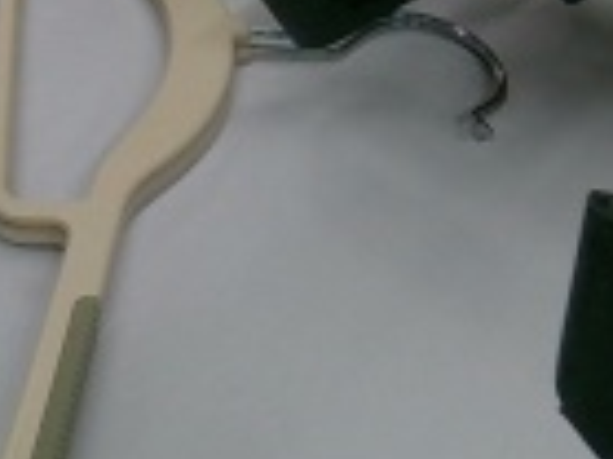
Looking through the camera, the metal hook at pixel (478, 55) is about 32 cm away.
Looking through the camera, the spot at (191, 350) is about 22 cm away.
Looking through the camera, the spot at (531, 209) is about 28 cm away.
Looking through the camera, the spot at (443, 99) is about 30 cm away.
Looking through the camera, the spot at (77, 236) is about 23 cm away.
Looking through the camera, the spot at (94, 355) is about 21 cm away.
